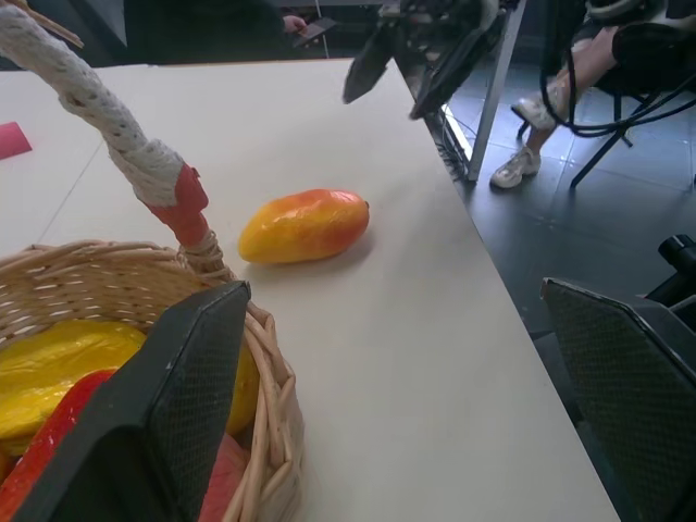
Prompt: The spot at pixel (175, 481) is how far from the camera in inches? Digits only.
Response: 2.4

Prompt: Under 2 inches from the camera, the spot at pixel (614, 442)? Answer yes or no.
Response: No.

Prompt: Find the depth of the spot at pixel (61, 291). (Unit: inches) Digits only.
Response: 9.5

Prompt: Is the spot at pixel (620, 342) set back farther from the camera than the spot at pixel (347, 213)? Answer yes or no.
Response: No.

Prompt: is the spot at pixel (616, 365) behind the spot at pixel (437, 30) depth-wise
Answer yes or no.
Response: No.

